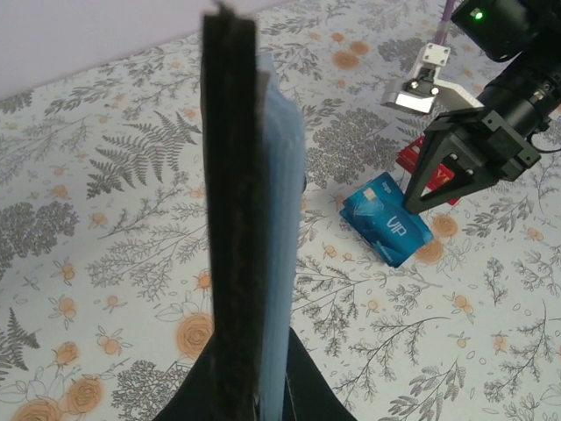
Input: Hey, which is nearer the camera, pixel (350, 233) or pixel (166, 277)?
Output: Should be pixel (166, 277).
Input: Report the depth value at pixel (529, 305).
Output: The camera is 16.1 inches from pixel (529, 305).
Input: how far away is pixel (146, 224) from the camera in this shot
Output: That's 15.4 inches.
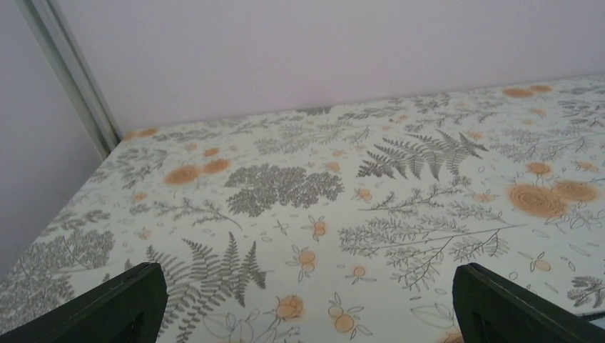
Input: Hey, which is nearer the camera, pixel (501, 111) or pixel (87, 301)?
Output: Should be pixel (87, 301).
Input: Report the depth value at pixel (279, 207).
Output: The camera is 11.9 inches from pixel (279, 207).
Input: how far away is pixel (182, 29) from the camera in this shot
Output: That's 16.5 inches.
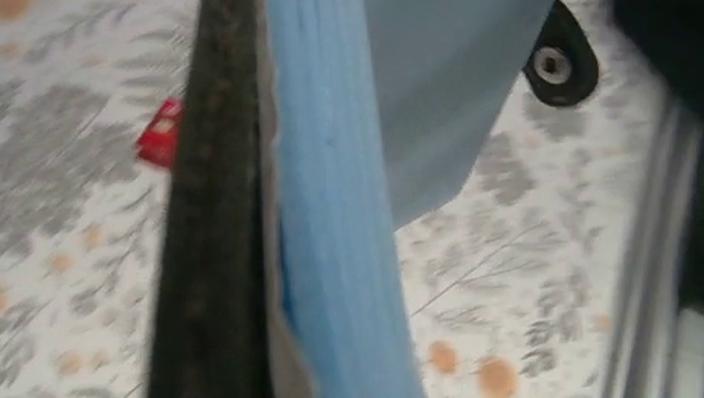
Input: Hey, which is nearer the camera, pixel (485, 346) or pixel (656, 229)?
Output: Should be pixel (485, 346).
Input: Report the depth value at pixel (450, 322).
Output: The camera is 18.9 inches from pixel (450, 322).
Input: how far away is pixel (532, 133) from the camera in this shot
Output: That's 23.6 inches.
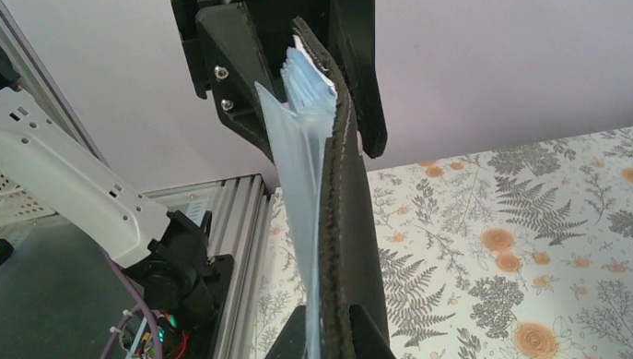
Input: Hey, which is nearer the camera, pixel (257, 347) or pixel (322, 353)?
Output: Should be pixel (322, 353).
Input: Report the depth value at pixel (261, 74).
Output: The camera is 6.4 inches from pixel (261, 74).
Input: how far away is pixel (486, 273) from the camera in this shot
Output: That's 18.9 inches.
